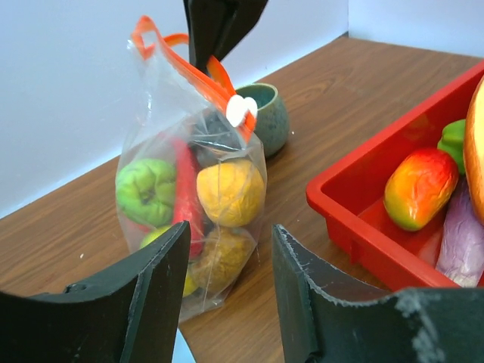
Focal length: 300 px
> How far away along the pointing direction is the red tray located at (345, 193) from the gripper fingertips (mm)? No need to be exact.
108 millimeters
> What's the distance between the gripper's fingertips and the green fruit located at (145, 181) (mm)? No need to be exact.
148 millimeters
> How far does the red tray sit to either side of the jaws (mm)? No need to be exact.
right: 107 millimeters
